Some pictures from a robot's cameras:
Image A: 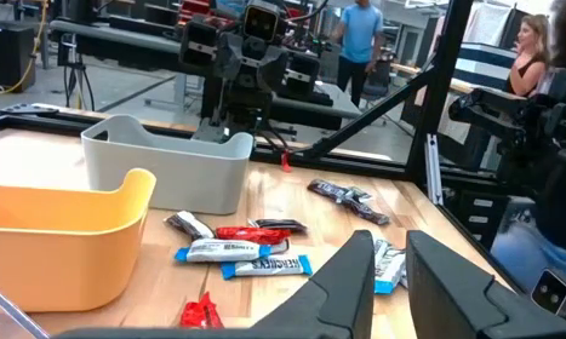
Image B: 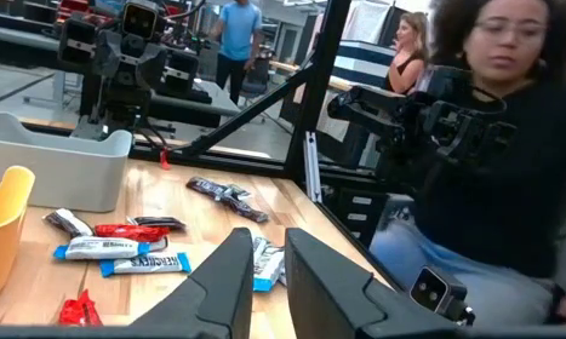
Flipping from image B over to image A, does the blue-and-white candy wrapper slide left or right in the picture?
Right.
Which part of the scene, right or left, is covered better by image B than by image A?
Right.
